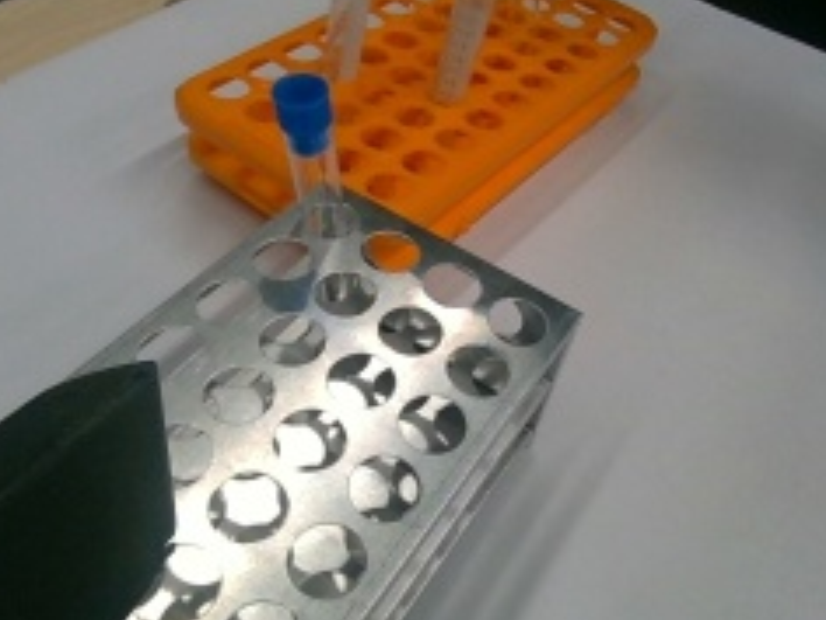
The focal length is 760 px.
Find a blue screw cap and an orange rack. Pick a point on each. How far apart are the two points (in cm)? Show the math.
Blue screw cap: at (302, 92), depth ≈ 20.8 cm
Orange rack: at (435, 159), depth ≈ 32.1 cm
Gap in the image plane ≈ 3.2 cm
Depth gap = 32.1 - 20.8 = 11.3 cm
Straight-line distance = √(gap in the image plane² + depth gap²) = √(3.2² + 11.3²) = 11.7 cm
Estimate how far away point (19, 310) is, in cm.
29.7
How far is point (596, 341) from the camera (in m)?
0.333
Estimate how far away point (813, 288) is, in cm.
37.5
